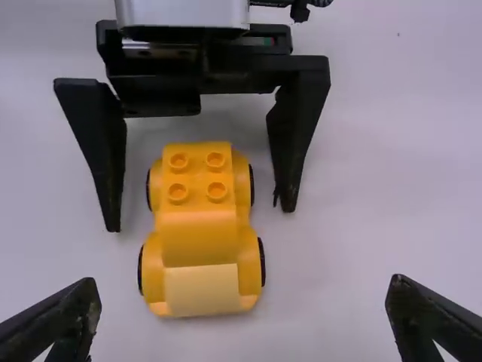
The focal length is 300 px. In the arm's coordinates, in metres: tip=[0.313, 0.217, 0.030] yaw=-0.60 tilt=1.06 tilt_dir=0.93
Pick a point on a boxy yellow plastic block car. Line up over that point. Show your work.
Boxy yellow plastic block car: at (201, 268)
Going straight down, the gripper lands at: (236, 328)
Error right in the image ≈ -0.017 m
Error up in the image ≈ 0.018 m
Image right, in the arm's axes = (cos(yaw), sin(yaw)) = (cos(-0.60), sin(-0.60)) = (0.825, -0.565)
Image up, in the arm's axes = (-sin(yaw), cos(yaw)) = (0.565, 0.825)
Move = error right · image right + error up · image up = -0.017 · (0.825, -0.565) + 0.018 · (0.565, 0.825) = (-0.004, 0.024) m
Target = tip + move = (0.313, 0.217) + (-0.004, 0.024) = (0.309, 0.241) m
Distance to move = √((-0.004)² + 0.024²) = 0.024 m
Lined up already (within 0.02 m)? 0.024 ≥ 0.02, so no
